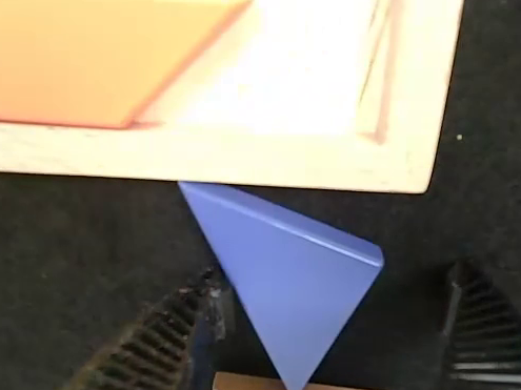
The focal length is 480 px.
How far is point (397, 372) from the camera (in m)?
0.136
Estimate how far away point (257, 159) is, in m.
0.101
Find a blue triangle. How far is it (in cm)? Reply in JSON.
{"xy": [300, 273], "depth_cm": 11.4}
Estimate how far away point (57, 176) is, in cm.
10.8
